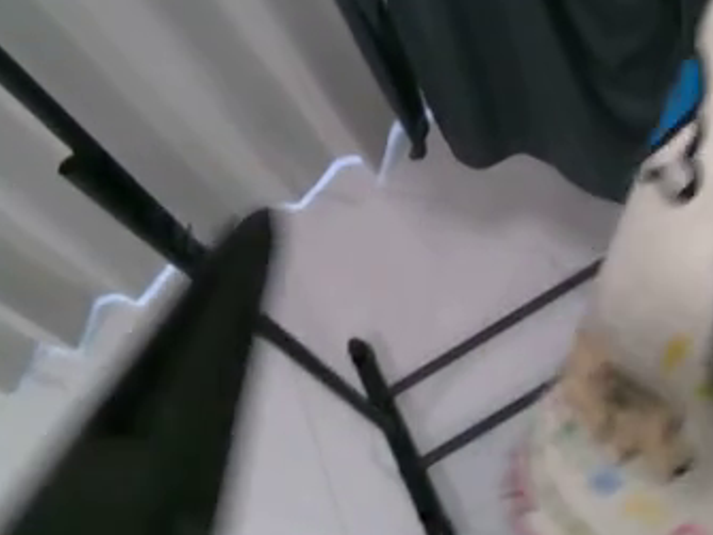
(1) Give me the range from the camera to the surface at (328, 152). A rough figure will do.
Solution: That's 150 cm.
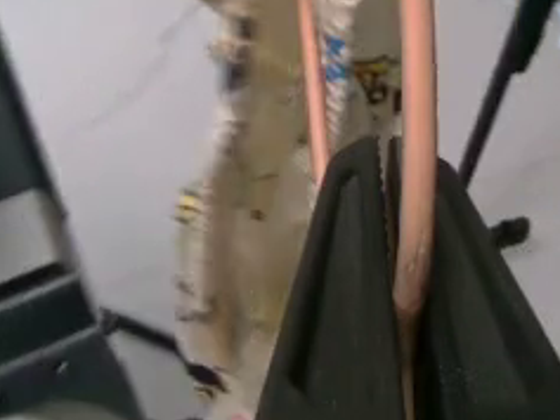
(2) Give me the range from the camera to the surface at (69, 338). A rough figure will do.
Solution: That's 41 cm.
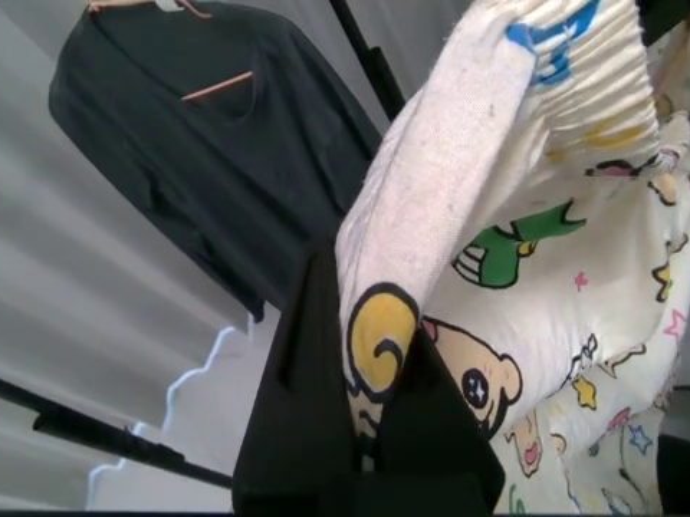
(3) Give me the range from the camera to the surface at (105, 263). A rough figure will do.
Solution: That's 119 cm.
